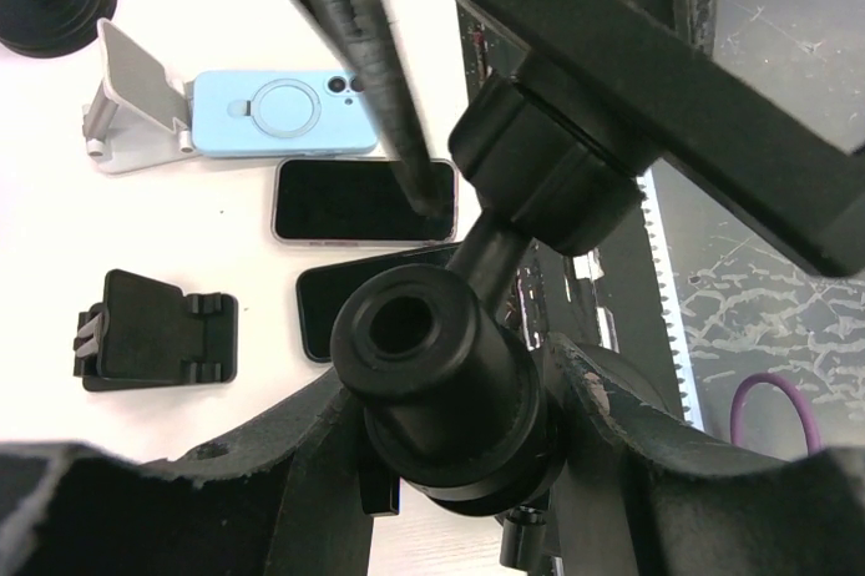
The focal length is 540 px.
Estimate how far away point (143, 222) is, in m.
0.444
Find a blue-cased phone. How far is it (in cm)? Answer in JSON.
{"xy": [268, 114], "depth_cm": 44.6}
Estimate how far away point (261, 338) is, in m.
0.424
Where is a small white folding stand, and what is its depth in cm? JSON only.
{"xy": [121, 148], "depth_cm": 44.7}
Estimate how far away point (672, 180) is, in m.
0.458
